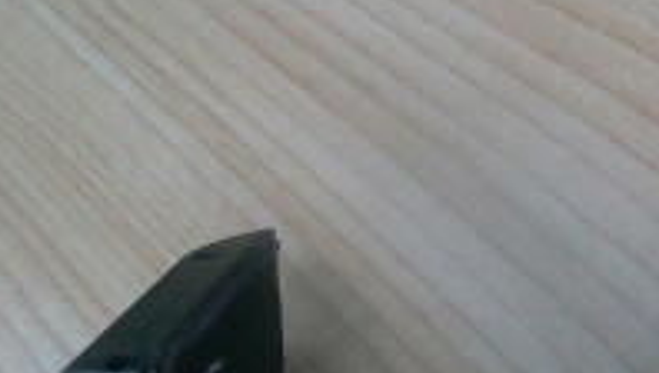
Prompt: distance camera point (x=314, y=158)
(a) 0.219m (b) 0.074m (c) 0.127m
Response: (c) 0.127m

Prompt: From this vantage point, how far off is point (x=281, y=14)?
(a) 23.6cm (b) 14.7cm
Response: (b) 14.7cm

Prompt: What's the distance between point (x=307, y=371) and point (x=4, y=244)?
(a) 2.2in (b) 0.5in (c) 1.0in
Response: (a) 2.2in

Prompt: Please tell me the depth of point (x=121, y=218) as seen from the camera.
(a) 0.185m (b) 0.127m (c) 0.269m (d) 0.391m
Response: (b) 0.127m

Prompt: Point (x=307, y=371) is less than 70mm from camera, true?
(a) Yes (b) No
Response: (b) No

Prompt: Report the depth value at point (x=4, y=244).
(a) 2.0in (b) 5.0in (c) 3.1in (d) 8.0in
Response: (b) 5.0in

